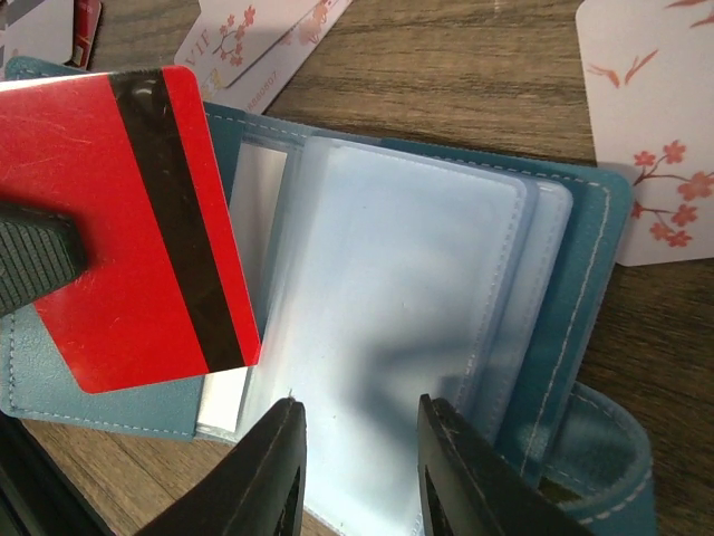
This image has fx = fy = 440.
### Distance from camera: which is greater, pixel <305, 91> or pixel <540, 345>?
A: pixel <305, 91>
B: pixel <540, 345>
A

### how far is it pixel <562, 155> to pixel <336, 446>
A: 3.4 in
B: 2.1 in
A

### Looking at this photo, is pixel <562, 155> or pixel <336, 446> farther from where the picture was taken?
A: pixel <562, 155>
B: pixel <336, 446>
B

